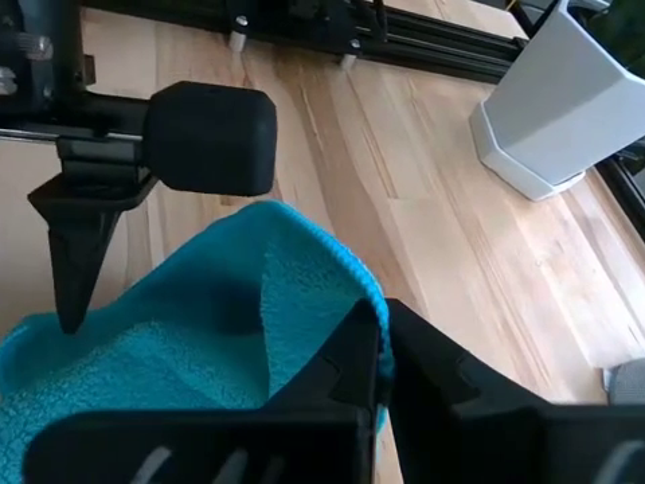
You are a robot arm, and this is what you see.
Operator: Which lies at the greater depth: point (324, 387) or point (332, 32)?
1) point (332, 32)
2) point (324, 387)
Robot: 1
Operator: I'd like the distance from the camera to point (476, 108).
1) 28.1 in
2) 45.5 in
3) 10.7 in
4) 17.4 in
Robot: 4
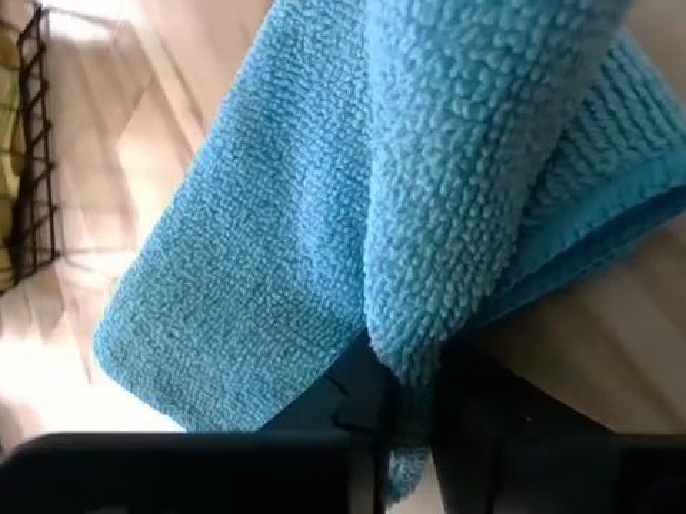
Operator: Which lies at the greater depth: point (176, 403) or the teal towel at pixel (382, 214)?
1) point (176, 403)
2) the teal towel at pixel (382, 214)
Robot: 1
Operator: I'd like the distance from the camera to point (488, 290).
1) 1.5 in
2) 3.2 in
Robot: 2
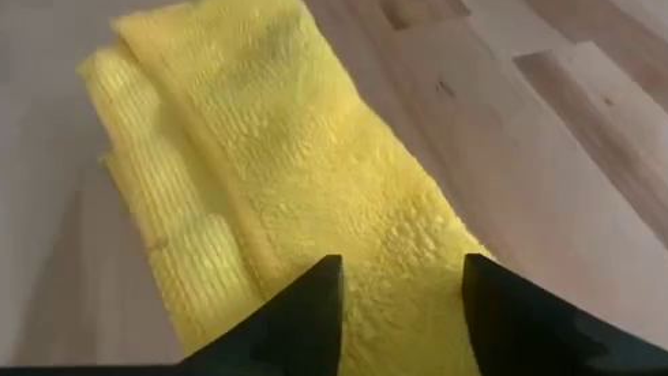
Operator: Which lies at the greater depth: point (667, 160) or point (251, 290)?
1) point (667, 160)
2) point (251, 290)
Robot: 1
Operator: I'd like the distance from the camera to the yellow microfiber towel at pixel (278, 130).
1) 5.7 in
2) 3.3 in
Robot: 1
